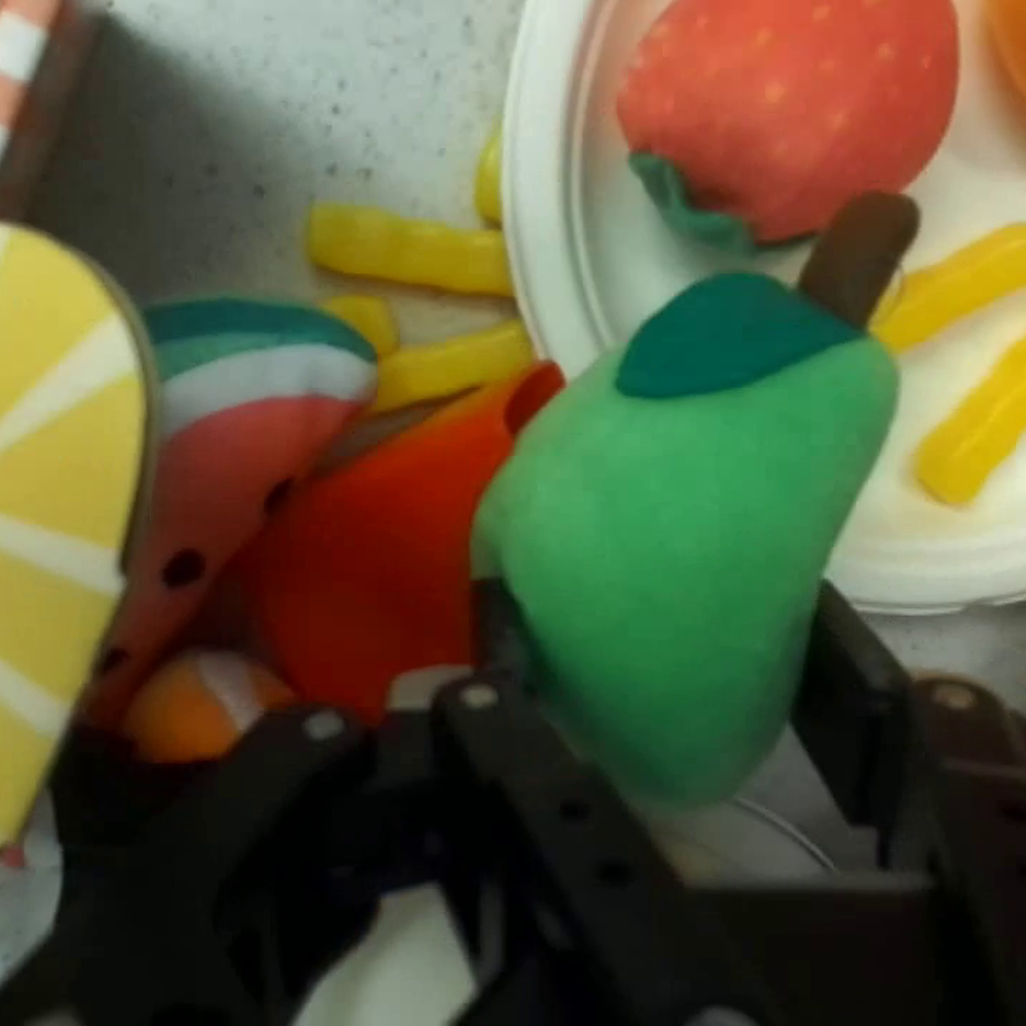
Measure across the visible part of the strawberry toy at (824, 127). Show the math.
Real size: about 5.1 cm
Opposite edges: (622, 127), (946, 127)
Apparent size = 946 - 622 = 324 px
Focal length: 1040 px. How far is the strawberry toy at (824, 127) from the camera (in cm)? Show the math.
Distance from the camera = focal length * real size / apparent size = 1040 * 5.1 / 324 = 16.4 cm
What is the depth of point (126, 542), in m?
0.10
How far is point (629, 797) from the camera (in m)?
0.15
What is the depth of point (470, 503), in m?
0.17
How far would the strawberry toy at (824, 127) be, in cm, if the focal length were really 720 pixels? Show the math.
Distance from the camera = focal length * real size / apparent size = 720 * 5.1 / 324 = 11.3 cm
